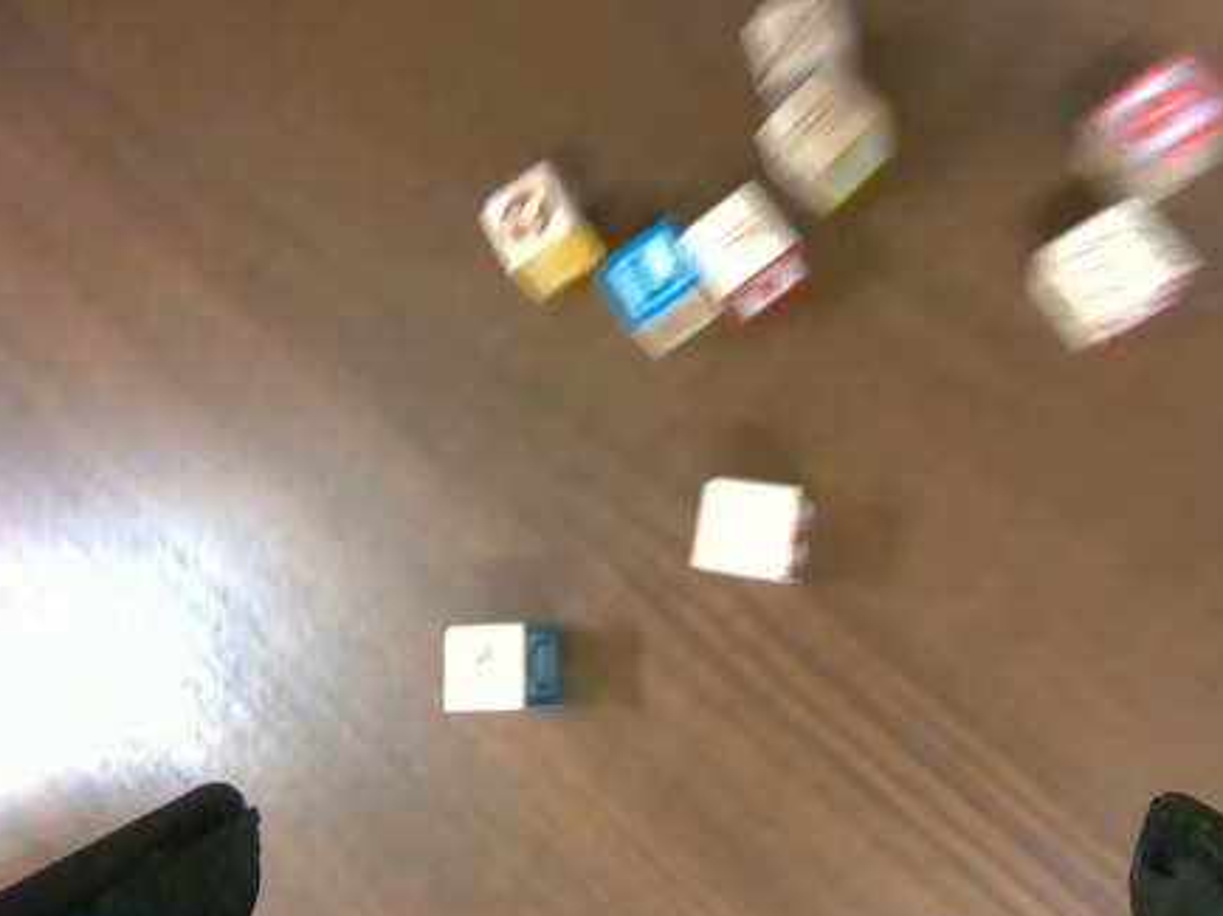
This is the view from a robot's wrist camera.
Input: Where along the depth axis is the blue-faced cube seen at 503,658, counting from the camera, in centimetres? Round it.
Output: 32
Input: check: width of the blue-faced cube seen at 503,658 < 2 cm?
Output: Nope.
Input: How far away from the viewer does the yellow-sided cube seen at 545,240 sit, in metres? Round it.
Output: 0.35
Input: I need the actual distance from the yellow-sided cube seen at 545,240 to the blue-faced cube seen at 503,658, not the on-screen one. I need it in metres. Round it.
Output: 0.16
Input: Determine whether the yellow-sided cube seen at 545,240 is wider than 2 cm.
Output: Yep.
